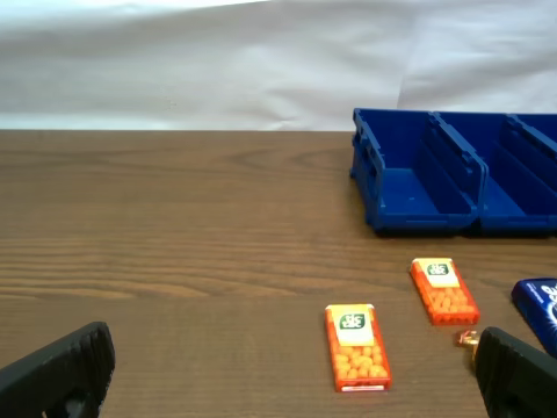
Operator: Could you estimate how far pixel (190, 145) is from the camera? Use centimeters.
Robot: approximately 57cm
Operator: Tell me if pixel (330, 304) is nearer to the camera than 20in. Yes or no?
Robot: yes
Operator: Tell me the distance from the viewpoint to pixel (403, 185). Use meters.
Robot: approximately 0.47m
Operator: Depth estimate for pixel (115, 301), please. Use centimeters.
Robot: approximately 31cm
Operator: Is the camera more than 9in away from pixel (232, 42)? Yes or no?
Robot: yes
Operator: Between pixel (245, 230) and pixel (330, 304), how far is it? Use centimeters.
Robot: approximately 13cm
